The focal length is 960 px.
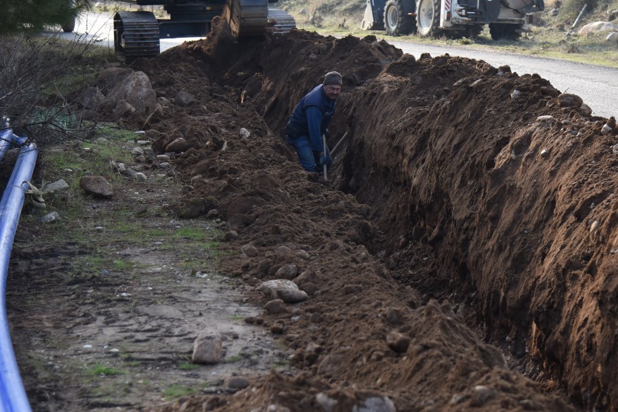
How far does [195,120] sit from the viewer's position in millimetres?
10980

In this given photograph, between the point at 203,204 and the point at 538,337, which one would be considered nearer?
the point at 538,337

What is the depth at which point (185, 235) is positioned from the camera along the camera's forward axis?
23.2 feet

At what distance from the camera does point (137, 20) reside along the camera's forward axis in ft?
51.0

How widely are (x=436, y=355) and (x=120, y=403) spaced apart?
1427mm

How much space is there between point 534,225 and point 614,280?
1511 mm

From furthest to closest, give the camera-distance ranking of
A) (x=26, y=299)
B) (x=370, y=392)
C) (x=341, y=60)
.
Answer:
(x=341, y=60)
(x=26, y=299)
(x=370, y=392)

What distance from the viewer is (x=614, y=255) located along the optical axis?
523 centimetres

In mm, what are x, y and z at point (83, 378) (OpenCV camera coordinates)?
(-1076, 820, 4629)

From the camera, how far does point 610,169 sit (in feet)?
19.9

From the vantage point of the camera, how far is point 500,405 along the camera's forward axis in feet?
11.8

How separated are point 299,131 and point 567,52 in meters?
11.3

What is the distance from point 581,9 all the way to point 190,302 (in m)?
22.9

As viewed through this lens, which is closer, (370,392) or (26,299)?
(370,392)

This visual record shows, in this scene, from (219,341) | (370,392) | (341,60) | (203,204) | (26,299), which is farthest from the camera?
(341,60)

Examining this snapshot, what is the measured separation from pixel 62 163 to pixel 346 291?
4.17m

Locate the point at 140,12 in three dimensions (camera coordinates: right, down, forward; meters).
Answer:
(-2.87, -3.29, 16.34)

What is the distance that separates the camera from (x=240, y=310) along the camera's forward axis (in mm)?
5580

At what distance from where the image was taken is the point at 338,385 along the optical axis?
433 centimetres

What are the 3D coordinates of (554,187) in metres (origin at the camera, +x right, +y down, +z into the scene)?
(1.64, -0.12, 6.42)

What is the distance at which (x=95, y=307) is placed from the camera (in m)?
5.63

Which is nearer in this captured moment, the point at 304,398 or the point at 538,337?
the point at 304,398

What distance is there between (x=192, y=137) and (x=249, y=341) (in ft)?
17.0
